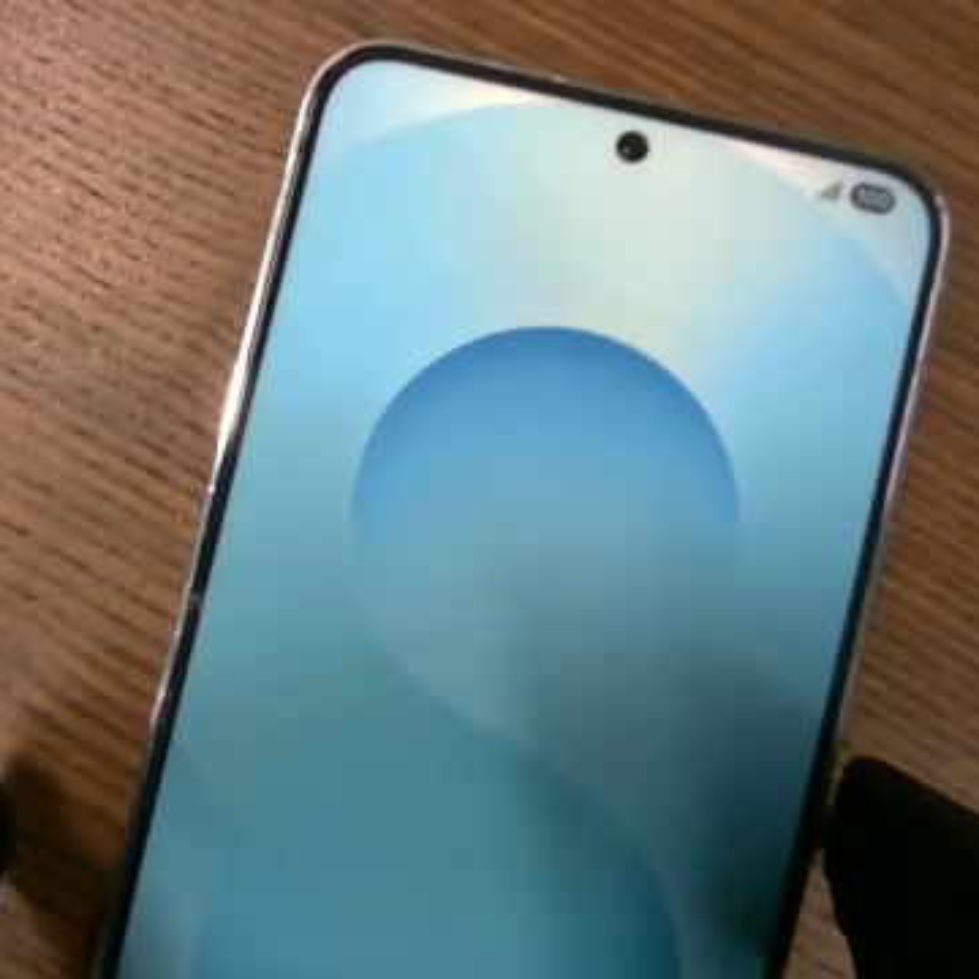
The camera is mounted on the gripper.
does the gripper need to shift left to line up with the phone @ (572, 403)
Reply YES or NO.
NO
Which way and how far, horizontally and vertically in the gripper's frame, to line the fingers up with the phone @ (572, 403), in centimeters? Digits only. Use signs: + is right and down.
(1.7, -3.7)
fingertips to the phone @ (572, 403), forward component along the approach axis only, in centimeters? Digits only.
2.3
